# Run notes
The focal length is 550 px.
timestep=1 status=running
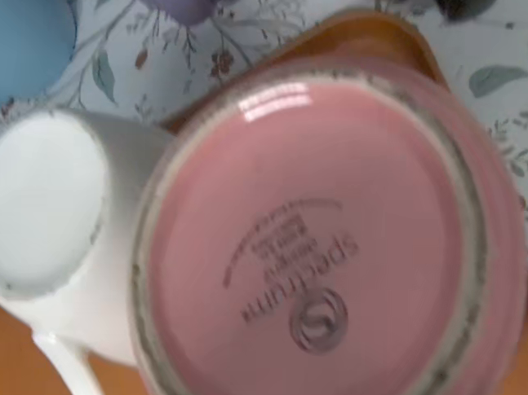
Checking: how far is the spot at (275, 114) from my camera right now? 118 mm
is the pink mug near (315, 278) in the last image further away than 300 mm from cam No
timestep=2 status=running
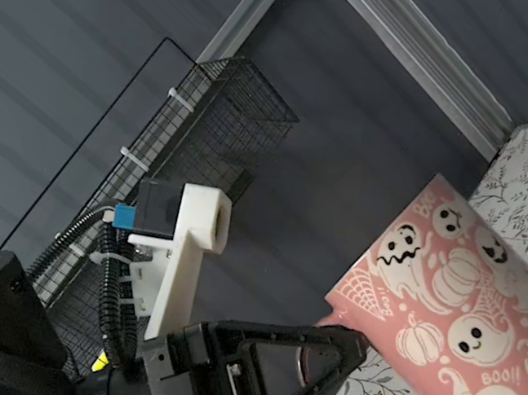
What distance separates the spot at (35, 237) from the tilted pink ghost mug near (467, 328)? 578 mm
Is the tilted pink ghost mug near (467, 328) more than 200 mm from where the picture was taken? Yes
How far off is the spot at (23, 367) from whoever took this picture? 264 mm
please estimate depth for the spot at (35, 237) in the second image 689 mm
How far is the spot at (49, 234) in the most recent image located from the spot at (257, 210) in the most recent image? 260 mm
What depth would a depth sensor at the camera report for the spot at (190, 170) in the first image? 122 mm
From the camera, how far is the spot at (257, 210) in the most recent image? 757 mm
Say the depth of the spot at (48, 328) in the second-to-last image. 159 mm
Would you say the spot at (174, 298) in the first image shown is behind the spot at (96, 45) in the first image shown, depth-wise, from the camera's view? No
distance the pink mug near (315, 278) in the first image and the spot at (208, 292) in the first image 24 mm
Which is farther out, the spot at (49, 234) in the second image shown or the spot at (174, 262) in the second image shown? The spot at (49, 234) in the second image shown
